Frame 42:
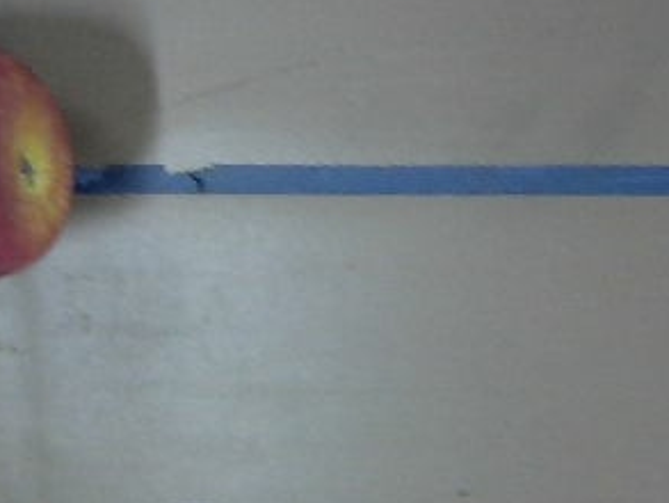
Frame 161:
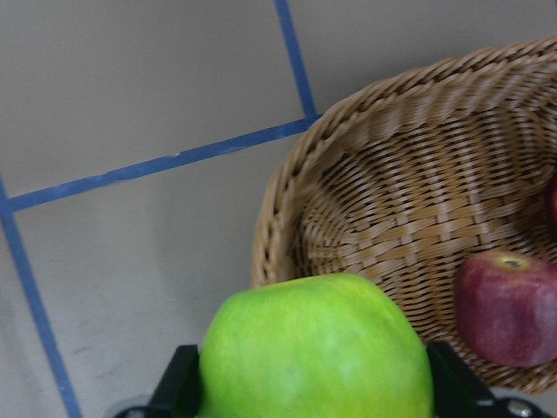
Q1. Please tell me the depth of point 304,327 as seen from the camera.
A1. 137 mm

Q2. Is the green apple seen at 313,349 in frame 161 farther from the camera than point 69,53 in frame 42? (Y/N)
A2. N

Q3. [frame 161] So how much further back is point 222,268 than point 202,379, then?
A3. 177 mm

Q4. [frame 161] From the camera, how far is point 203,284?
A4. 315 mm

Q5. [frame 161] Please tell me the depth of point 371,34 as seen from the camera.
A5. 321 mm

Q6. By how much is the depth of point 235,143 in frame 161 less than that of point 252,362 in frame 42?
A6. 59 mm

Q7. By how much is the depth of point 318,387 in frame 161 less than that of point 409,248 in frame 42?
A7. 223 mm

